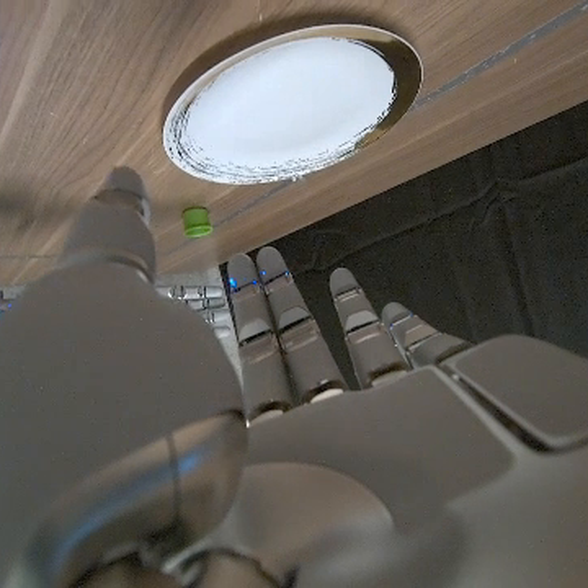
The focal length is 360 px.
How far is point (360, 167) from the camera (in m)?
0.572
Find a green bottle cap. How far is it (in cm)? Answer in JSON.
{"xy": [196, 214], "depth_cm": 58.3}
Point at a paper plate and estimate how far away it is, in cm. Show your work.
Pixel: (302, 98)
Edge pixels: (168, 153), (417, 57)
Apparent size = √((417 − 168)² + (153 − 57)²) = 267 px
Real size ≈ 24.7 cm
Depth = focal length × real size ÷ apparent size = 360 × 24.7 ÷ 267 = 33.3 cm
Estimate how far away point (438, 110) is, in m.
0.444
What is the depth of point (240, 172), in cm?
47.1
